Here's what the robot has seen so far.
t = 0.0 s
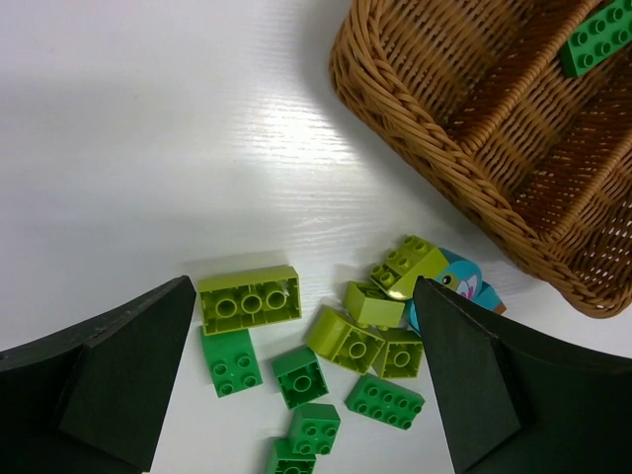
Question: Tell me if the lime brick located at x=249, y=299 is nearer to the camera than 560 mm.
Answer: yes

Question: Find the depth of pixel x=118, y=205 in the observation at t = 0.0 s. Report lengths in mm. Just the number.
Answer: 232

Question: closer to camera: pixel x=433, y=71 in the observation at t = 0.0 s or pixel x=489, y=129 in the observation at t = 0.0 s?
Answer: pixel x=489, y=129 in the observation at t = 0.0 s

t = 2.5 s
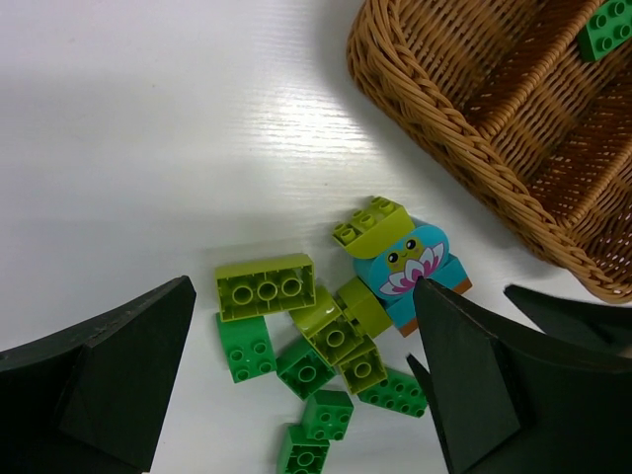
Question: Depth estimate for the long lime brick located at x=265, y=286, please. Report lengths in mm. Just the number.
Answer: 260

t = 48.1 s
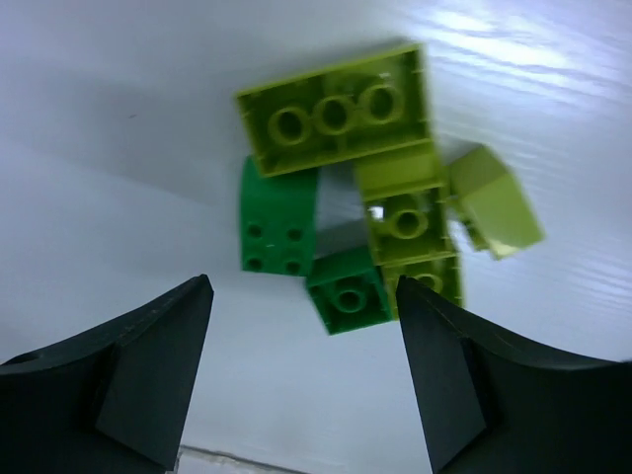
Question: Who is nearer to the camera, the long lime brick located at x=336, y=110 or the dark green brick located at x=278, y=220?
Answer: long lime brick

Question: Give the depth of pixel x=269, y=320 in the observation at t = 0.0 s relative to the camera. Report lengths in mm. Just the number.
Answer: 258

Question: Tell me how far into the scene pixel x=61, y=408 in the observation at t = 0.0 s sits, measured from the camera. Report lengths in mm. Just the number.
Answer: 74

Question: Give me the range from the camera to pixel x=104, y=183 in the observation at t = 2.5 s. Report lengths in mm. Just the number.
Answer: 228

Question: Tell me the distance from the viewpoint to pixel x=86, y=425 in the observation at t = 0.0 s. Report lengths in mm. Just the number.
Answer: 82

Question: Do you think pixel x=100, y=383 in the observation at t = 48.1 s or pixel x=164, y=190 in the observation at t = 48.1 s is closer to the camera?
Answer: pixel x=100, y=383 in the observation at t = 48.1 s

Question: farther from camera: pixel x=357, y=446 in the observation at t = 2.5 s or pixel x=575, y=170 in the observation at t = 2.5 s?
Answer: pixel x=357, y=446 in the observation at t = 2.5 s

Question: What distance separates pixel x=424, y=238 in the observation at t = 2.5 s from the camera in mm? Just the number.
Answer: 261

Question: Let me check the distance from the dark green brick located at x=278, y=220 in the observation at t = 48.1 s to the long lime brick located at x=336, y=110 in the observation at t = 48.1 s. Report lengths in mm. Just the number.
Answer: 49

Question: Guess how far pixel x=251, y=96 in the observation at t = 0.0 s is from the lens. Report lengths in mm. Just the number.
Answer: 237

